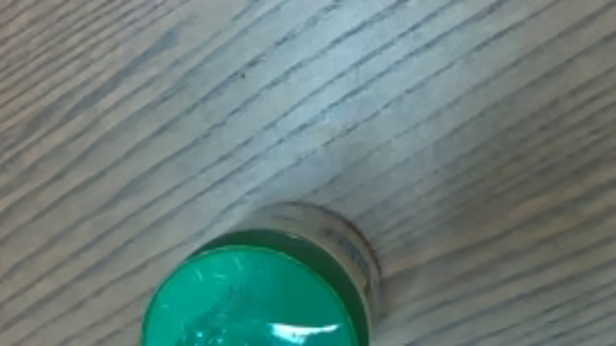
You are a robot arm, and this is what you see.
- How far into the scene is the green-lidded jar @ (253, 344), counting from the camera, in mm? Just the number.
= 209
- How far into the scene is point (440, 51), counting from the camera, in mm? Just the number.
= 276
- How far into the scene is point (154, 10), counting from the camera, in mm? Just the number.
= 291
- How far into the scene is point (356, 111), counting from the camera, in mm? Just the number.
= 282
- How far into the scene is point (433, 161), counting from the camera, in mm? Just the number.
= 279
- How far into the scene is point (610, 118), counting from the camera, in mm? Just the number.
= 268
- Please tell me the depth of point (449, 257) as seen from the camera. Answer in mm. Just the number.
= 281
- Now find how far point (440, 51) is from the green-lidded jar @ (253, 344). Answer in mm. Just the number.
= 131
